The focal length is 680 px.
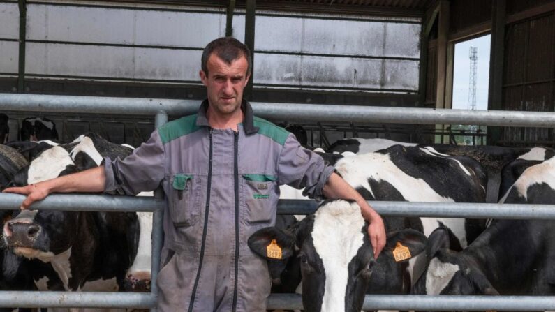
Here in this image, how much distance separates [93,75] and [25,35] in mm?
2253

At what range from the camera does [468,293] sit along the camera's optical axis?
406cm

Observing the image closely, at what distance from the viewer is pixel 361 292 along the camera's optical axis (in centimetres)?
292

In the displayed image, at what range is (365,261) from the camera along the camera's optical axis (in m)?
2.97

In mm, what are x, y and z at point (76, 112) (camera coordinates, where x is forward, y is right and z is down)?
(2850, -840, -184)

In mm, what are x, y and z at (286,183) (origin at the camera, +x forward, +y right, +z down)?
(2922, 39, 117)

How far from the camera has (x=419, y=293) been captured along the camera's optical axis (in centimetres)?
430

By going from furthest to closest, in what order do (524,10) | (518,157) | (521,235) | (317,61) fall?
(317,61)
(524,10)
(518,157)
(521,235)

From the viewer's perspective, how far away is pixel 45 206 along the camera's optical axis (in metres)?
2.75

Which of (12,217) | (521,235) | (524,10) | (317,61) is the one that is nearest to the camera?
(12,217)

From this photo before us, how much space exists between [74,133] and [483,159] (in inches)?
557

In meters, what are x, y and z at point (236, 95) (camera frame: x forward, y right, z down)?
(2.84, -0.17, -0.25)

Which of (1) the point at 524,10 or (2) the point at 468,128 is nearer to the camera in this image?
(1) the point at 524,10

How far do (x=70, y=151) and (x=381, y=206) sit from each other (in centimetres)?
310

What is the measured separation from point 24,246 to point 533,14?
16.2m

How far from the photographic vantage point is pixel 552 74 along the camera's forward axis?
53.9ft

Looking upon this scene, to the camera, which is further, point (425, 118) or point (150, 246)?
point (150, 246)

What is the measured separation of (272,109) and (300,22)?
60.7 ft

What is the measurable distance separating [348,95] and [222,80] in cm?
1869

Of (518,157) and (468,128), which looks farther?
(468,128)

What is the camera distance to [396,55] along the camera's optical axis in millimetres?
21562

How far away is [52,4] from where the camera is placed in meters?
20.1

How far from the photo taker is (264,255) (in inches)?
113
